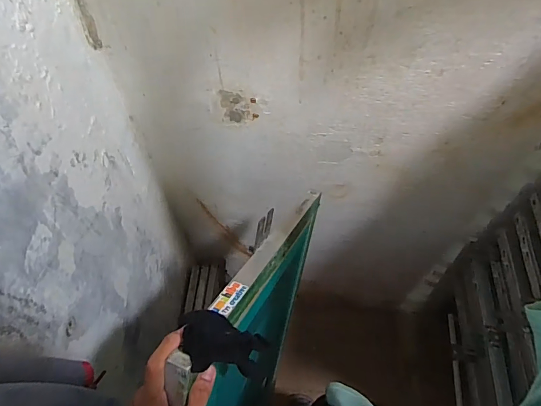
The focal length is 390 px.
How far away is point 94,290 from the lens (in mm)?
680

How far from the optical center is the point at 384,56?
0.624m

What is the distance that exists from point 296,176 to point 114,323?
50.5cm

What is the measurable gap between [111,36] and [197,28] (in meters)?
0.153

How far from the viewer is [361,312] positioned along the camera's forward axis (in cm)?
172.8

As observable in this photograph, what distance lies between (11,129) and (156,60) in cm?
29.5

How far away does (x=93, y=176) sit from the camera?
660 millimetres

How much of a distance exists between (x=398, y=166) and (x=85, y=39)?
2.189 ft

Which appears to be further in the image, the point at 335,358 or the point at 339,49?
the point at 335,358

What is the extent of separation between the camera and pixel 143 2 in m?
0.588

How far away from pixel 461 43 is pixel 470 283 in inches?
29.34

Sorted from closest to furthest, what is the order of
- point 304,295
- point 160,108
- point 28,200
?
point 28,200
point 160,108
point 304,295

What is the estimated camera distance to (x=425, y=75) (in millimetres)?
649

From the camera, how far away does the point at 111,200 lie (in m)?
0.731

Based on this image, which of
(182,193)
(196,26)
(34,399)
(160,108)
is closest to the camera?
(34,399)

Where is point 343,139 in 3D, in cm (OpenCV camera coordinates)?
(15.2, -13.2, 79.7)

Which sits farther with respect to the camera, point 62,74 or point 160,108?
point 160,108

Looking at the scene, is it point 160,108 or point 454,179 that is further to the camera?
point 454,179

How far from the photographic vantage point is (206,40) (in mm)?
634

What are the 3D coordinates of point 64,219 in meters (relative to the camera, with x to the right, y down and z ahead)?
(-0.308, 0.025, 0.580)

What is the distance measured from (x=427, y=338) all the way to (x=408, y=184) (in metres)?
0.991

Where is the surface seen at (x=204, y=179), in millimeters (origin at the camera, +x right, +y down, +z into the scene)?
(-170, -60, 995)

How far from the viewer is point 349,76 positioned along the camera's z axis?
66.7cm
